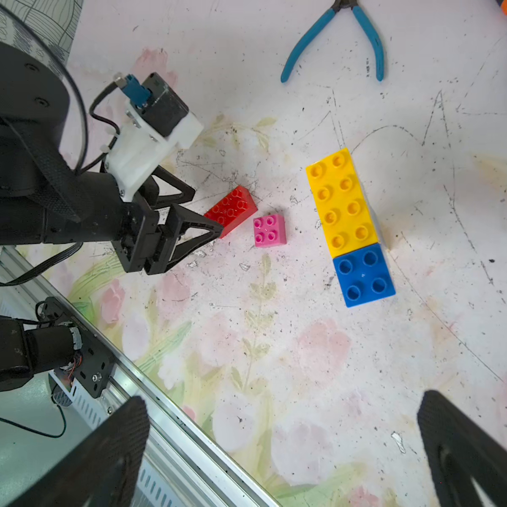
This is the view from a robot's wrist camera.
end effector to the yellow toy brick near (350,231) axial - 0.109 meters
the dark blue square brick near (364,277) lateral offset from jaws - 0.052 meters right
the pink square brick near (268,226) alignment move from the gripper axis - 0.016 meters left, 0.035 meters down
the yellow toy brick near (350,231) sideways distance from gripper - 0.044 meters right
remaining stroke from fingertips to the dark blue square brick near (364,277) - 0.092 meters
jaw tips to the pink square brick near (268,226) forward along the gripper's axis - 0.234 meters
